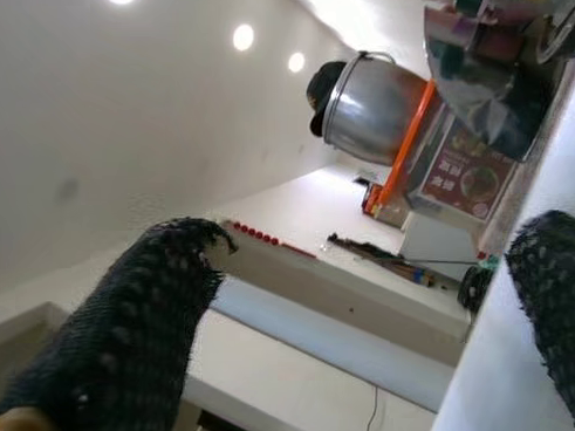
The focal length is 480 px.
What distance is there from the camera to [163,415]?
69 mm

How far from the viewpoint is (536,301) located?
8.3cm

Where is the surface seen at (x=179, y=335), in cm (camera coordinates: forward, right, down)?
(7.5, -1.6, 1.8)

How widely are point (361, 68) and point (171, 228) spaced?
3.091 feet

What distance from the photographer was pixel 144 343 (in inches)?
2.70

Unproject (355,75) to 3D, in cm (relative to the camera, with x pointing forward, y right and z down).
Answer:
(96.2, 14.1, -28.5)

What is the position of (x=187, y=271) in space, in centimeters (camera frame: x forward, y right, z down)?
(8.1, -1.6, 0.9)

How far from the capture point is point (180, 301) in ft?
0.253

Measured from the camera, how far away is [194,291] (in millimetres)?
81

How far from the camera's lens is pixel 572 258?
0.259ft

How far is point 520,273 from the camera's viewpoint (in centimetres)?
9.1

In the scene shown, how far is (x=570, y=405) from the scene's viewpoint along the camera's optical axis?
2.79 inches

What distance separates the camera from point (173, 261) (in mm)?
80
